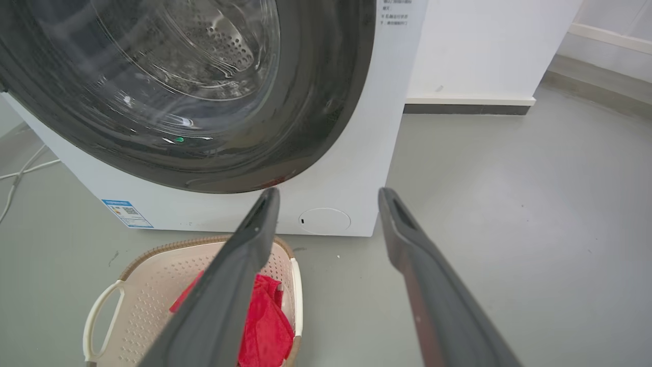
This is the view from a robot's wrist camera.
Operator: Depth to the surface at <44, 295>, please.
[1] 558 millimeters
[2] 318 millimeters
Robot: [1] 558 millimeters
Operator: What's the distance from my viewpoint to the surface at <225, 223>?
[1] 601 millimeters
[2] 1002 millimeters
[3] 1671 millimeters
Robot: [1] 601 millimeters
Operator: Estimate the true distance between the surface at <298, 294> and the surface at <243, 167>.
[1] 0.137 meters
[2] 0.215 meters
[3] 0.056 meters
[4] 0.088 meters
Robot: [2] 0.215 meters
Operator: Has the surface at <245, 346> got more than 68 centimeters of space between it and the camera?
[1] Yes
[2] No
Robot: [2] No
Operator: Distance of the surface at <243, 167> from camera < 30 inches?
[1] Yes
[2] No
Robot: [1] Yes
